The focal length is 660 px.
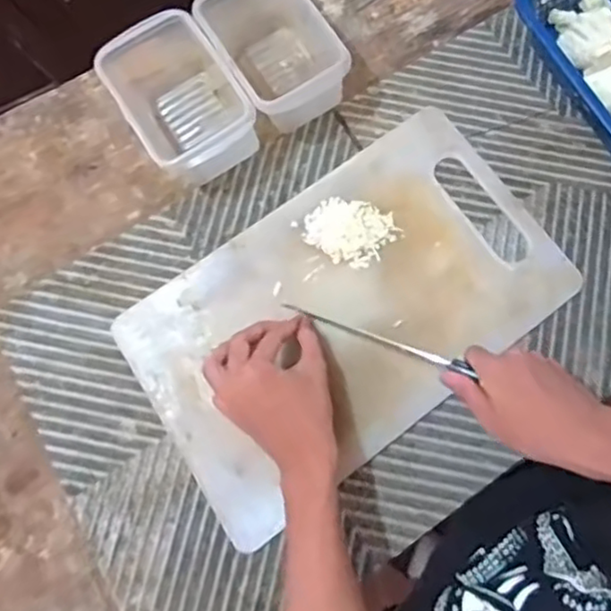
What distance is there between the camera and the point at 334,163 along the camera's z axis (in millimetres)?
684

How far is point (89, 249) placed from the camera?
710mm

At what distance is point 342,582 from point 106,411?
0.926 feet

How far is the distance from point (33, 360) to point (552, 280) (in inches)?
20.03

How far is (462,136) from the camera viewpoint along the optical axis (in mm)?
659

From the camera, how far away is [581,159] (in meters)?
0.645

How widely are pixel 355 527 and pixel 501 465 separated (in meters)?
0.140

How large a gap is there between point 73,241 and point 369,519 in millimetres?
401

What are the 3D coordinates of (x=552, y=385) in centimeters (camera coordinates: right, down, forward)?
(19.4, 6.0, 50.9)

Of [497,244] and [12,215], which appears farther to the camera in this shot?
[12,215]

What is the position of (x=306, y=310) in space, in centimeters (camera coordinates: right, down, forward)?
(0.4, 0.1, 65.8)

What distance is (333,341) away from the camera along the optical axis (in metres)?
0.645

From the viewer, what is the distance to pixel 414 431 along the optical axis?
634mm

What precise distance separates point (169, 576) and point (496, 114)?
53.4cm

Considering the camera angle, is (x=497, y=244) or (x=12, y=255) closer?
(x=497, y=244)

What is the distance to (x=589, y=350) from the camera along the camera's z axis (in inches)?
24.23

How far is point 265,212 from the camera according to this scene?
0.683m

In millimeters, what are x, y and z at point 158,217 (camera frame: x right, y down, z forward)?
(-147, -95, 701)

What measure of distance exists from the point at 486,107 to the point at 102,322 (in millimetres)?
448

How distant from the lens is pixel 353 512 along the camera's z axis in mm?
625
